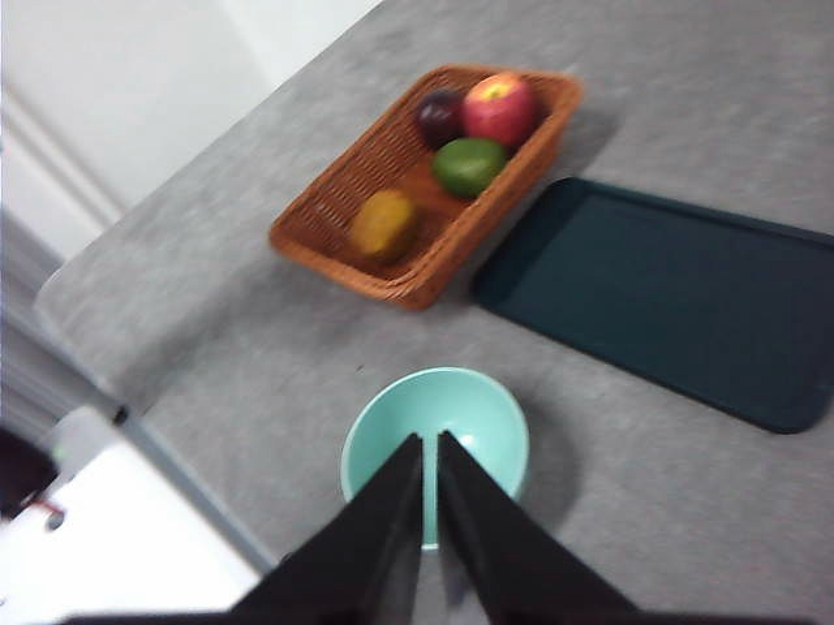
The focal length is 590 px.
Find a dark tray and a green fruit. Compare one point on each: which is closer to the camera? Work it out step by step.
Dark tray: pixel (708, 302), depth ≈ 42.4 cm
Green fruit: pixel (467, 163), depth ≈ 52.6 cm
Comparison: 42.4 < 52.6
Closer: dark tray
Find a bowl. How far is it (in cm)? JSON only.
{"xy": [464, 402], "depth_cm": 40.0}
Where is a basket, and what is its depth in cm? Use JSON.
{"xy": [388, 156], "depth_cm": 61.1}
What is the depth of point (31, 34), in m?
1.143
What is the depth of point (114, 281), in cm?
68.8
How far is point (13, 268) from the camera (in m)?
1.286
